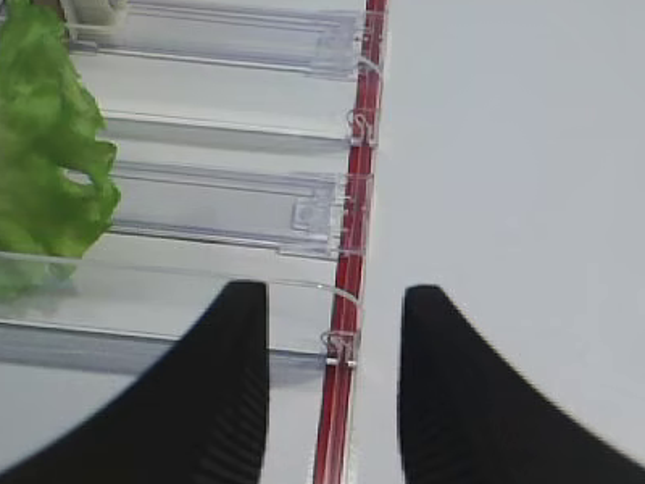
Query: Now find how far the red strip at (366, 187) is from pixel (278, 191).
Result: 1.5 in
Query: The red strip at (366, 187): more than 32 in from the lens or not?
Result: No
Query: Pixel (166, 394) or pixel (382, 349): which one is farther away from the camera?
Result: Pixel (382, 349)
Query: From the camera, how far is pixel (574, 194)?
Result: 13.6 in
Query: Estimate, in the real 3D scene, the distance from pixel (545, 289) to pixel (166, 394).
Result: 10.2 in
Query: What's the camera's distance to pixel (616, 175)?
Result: 13.8 in
